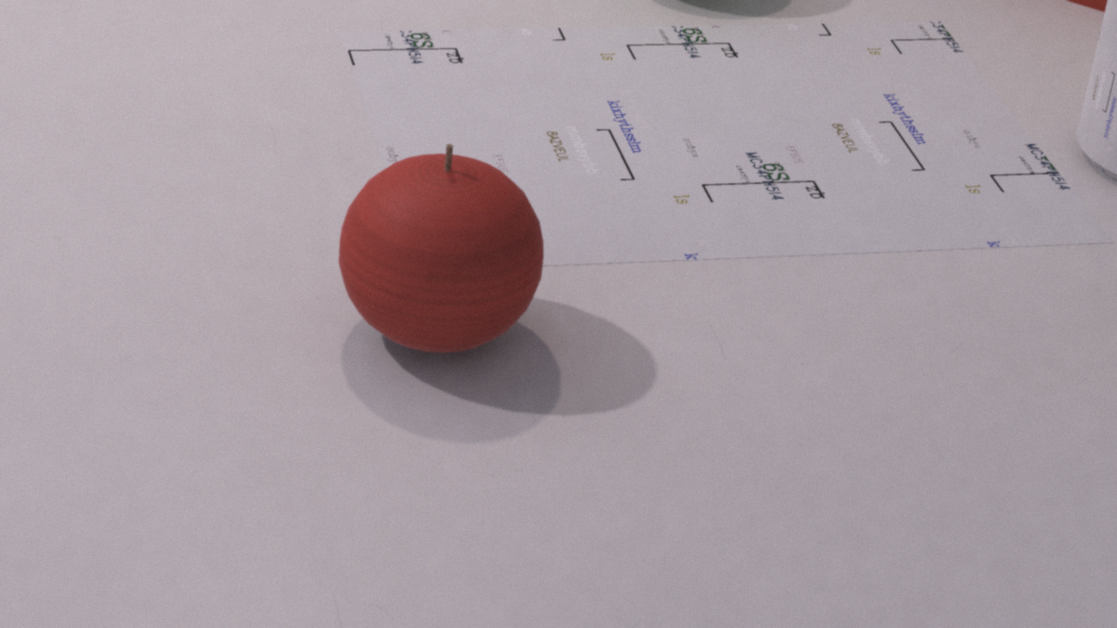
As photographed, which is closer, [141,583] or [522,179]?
[141,583]

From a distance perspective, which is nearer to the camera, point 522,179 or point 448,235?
point 448,235

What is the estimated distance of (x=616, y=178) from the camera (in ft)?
3.408

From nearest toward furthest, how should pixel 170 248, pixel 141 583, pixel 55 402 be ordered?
pixel 141 583
pixel 55 402
pixel 170 248

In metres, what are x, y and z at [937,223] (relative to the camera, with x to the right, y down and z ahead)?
(0.160, -0.038, 1.031)

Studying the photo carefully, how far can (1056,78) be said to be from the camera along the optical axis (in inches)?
45.65

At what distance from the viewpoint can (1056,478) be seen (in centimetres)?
88.2

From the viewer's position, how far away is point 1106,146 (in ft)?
3.513

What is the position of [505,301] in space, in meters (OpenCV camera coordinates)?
(-0.019, -0.005, 0.885)

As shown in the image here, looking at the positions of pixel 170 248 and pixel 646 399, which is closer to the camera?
pixel 646 399

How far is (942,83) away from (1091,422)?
0.274m

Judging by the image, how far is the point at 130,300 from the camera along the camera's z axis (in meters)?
0.925

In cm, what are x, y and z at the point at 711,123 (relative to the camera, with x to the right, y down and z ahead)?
(6.8, -8.5, 108.9)

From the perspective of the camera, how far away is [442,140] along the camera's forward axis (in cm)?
105.3

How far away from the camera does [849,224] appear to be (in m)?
1.023

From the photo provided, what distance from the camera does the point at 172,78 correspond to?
42.48 inches

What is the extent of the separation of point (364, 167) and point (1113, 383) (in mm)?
320

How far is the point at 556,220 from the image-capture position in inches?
39.54

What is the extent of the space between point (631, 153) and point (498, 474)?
247 mm

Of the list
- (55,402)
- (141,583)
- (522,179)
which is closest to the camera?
(141,583)

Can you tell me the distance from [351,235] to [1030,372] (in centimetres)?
26.6

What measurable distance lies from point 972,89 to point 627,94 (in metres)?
0.166

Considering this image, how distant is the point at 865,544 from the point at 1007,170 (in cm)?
29.3
